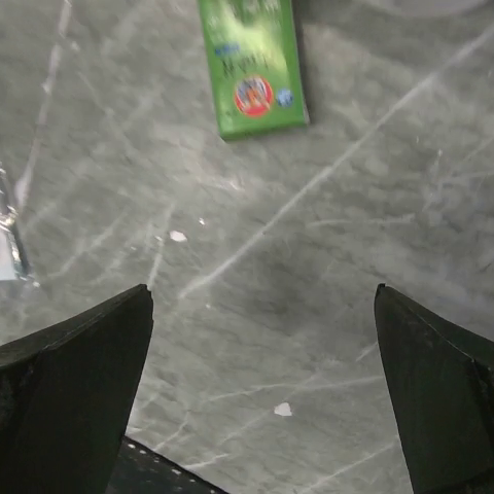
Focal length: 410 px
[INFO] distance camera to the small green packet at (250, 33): 148 millimeters
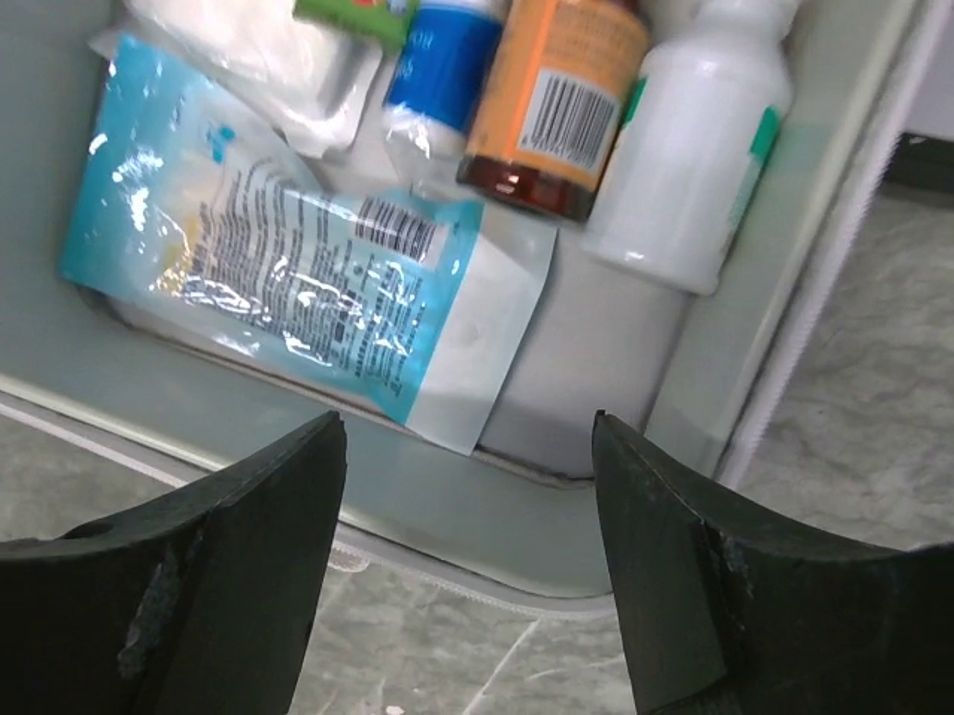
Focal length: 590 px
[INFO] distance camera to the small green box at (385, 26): 184 millimeters
